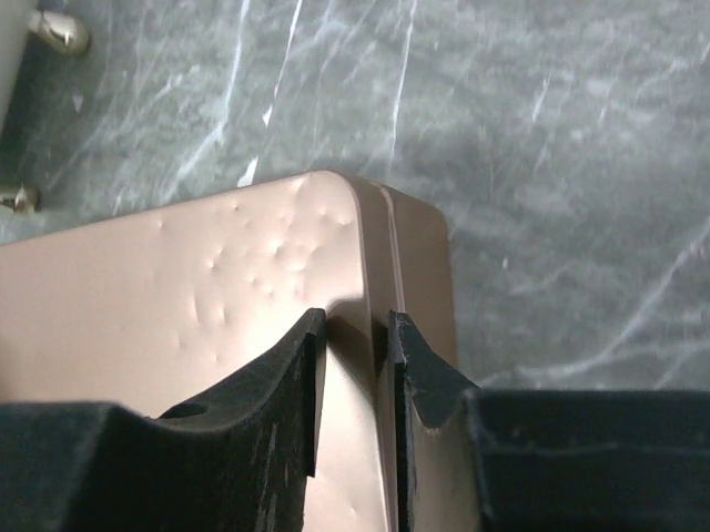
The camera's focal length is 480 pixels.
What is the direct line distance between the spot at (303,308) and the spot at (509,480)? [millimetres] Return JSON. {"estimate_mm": 126}
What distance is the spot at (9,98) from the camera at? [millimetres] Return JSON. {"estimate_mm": 343}
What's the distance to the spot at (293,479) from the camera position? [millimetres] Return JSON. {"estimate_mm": 98}
